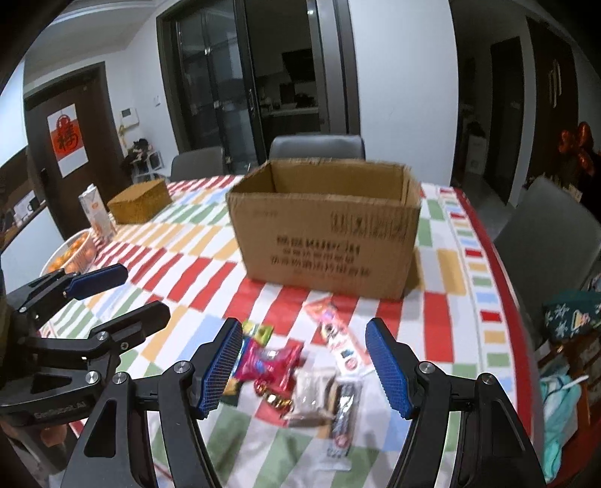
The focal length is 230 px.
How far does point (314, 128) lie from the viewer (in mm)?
3033

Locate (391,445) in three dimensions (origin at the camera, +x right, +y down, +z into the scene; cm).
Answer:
(8.8, 18.7, 16.3)

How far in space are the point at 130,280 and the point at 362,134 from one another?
1.36m

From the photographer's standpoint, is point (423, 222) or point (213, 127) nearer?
point (423, 222)

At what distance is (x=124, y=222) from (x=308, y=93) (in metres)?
3.42

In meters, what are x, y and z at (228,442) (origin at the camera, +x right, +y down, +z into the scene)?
(-0.081, 0.196, 0.180)

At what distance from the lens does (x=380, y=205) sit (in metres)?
0.22

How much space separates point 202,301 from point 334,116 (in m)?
1.51

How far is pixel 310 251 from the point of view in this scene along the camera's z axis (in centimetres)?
28.5

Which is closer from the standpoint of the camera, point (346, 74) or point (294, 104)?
point (346, 74)

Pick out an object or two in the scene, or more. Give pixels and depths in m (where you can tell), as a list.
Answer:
- pink packet [274, 360]: 0.230 m
- juice carton [97, 216]
- clear brownish packet [311, 393]
- dark bar [344, 413]: 0.190 m
- woven brown box [138, 204]: 0.586 m

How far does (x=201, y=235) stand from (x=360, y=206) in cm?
40.5

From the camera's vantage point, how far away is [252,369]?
0.23 metres

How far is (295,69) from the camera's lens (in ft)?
8.71

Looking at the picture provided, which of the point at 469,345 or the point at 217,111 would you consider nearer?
the point at 469,345

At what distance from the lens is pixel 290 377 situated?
0.22 meters

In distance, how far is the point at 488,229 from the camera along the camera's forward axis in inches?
62.24

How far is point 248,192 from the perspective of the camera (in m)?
0.33
